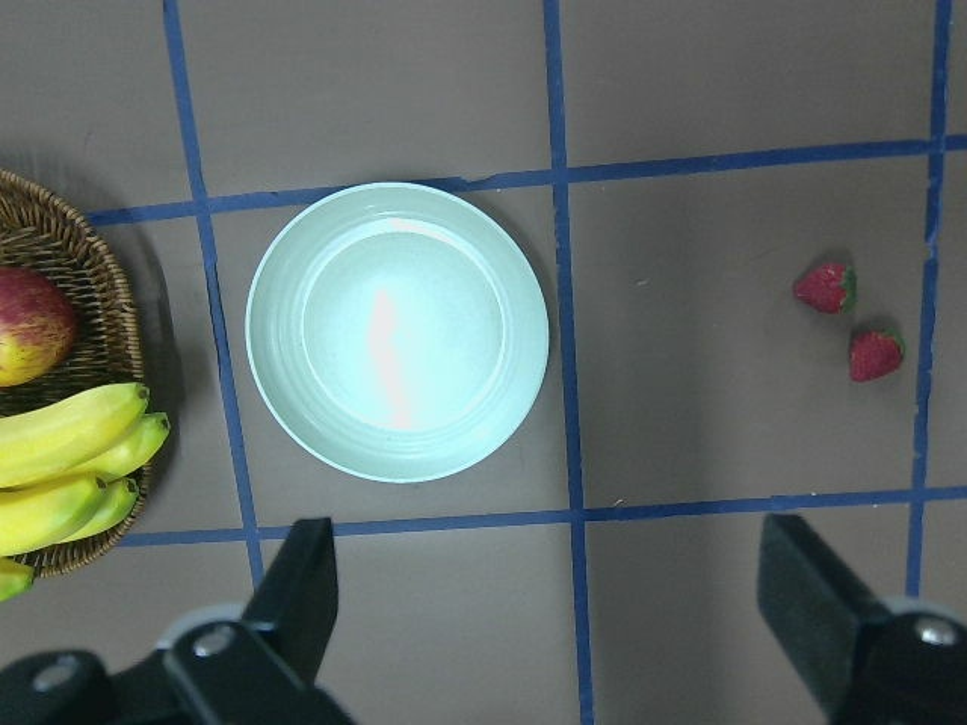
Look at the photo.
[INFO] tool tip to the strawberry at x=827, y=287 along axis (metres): 0.299
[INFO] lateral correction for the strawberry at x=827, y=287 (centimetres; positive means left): -18.9
